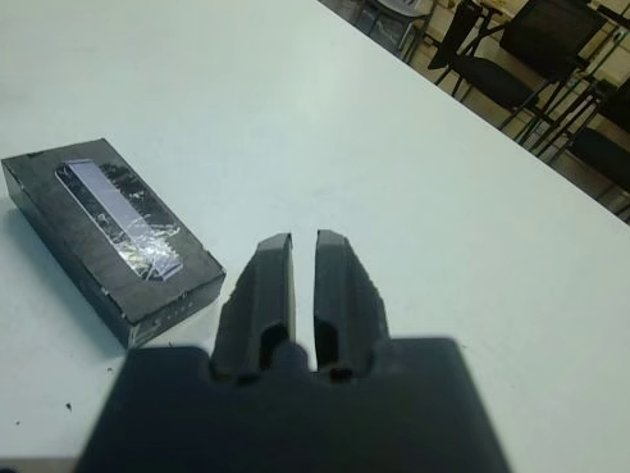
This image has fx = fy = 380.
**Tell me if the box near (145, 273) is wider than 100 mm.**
no

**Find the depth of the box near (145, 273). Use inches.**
7.0 in

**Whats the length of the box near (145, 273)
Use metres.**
0.115 m

